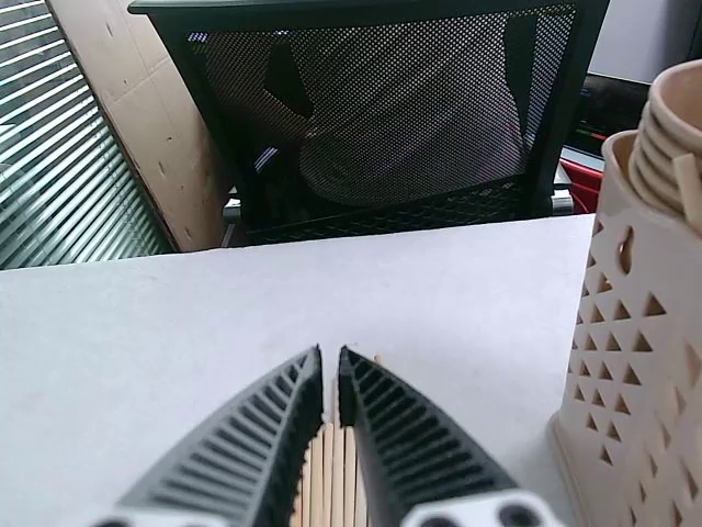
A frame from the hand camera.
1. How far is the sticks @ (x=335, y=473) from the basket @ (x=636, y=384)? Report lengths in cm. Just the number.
12.9
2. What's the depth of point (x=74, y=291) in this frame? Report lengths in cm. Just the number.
39.8
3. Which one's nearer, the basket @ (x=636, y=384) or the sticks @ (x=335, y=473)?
basket
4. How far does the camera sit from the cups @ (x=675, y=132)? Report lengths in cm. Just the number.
13.6
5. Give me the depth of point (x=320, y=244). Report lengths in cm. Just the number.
41.5
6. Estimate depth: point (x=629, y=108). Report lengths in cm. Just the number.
100.3
